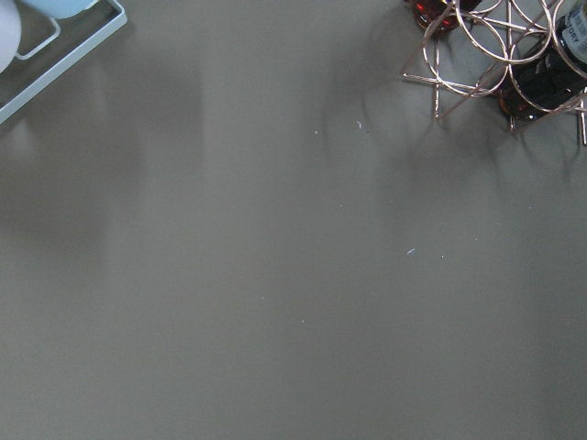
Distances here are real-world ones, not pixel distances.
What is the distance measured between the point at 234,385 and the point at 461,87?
37.7 centimetres

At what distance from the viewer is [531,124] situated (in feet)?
1.510

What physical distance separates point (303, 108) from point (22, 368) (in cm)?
33.2

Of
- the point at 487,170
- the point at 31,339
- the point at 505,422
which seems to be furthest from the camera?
the point at 487,170

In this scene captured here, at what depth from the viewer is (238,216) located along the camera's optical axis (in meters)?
0.392

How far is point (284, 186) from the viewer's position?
40.4cm

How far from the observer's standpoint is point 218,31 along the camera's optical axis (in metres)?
0.419

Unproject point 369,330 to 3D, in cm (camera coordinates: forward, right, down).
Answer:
(39.5, 7.0, 10.0)

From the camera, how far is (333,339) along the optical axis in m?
0.388

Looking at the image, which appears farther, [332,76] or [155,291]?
[332,76]

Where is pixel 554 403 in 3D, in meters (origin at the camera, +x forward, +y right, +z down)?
(0.416, 0.255, 0.178)

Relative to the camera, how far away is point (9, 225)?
14.05 inches

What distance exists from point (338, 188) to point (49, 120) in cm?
26.8

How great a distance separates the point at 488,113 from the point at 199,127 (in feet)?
0.997

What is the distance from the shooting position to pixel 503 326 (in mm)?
419

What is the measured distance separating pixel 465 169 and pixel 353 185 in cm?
12.3

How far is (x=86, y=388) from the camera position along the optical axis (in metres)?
0.346

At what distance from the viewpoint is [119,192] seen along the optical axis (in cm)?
37.7

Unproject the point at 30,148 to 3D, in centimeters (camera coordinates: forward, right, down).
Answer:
(37.0, -22.9, -6.5)

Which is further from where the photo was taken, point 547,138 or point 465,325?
point 547,138

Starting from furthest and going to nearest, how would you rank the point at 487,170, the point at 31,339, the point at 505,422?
1. the point at 487,170
2. the point at 505,422
3. the point at 31,339

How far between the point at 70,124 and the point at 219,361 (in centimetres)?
24.8

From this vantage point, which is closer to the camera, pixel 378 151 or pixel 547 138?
pixel 378 151
